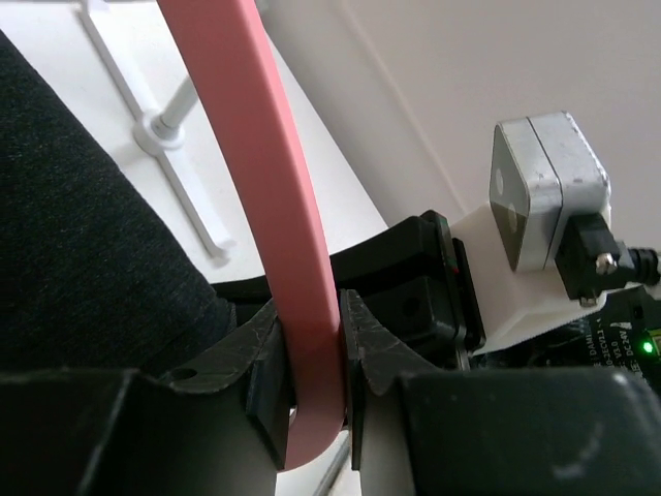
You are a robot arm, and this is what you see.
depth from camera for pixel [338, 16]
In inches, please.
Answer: 29.5 inches
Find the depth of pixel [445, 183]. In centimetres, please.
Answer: 80.6 centimetres
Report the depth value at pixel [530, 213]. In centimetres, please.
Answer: 11.9 centimetres
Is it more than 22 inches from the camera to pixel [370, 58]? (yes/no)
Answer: yes
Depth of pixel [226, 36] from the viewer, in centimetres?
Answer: 7.8 centimetres
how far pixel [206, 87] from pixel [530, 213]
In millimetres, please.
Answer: 95 millimetres
